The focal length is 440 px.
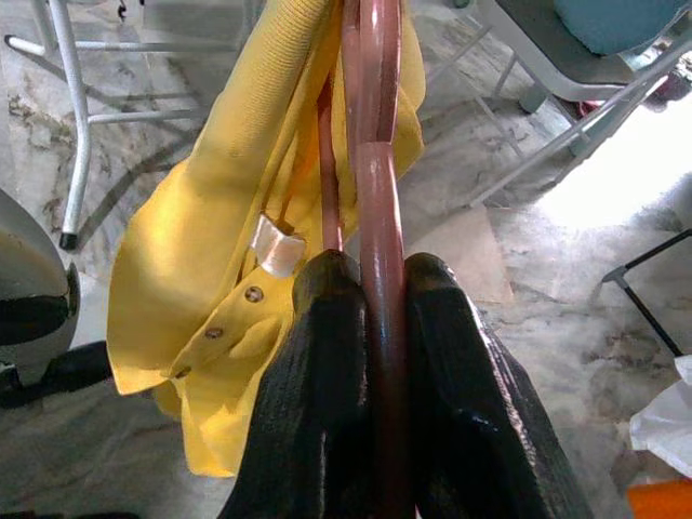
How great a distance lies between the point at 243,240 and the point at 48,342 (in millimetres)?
469

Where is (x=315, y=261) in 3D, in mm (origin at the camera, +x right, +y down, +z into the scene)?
(-6, 1, 85)

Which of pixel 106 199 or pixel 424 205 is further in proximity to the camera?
pixel 424 205

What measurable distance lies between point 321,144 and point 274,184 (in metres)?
0.020

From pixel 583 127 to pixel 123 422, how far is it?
1152 millimetres

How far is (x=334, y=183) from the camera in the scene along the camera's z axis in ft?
0.424

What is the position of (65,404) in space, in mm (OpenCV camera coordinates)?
(-450, 240, 696)

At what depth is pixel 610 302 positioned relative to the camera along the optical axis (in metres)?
1.168

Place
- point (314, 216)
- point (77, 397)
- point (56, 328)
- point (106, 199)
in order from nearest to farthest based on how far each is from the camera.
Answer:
1. point (314, 216)
2. point (56, 328)
3. point (77, 397)
4. point (106, 199)

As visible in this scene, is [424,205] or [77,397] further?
[424,205]

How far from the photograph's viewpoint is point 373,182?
0.263 ft

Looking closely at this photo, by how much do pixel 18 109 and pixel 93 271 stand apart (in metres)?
0.428

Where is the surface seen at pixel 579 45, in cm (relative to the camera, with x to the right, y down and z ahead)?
(55.5, -49.8, 102.9)

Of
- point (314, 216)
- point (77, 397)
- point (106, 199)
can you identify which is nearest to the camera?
point (314, 216)

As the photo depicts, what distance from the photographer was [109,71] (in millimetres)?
1049

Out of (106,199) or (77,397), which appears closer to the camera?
(77,397)

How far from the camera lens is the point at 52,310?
1.454 ft

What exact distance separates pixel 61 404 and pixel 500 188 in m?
1.157

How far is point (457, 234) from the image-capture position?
3.700 ft

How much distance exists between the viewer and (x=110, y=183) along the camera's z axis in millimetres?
912

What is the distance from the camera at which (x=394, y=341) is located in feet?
0.232

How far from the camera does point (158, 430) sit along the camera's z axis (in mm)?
717

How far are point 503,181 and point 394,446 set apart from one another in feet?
3.819
